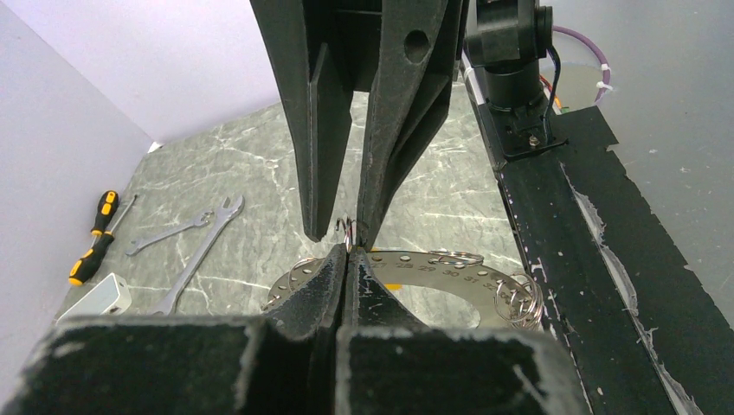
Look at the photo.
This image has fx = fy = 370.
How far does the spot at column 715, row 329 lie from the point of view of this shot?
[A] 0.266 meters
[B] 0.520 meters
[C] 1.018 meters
[A] 0.266 meters
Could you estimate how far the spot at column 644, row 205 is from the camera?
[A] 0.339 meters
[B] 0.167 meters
[A] 0.339 meters
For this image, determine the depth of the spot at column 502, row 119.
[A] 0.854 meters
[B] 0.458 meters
[B] 0.458 meters
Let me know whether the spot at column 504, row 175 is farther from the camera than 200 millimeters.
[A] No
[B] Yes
[B] Yes
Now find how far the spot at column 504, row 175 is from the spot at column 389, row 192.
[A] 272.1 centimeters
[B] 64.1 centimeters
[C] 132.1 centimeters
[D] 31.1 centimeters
[D] 31.1 centimeters
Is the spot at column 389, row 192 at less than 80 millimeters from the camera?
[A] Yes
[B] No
[B] No
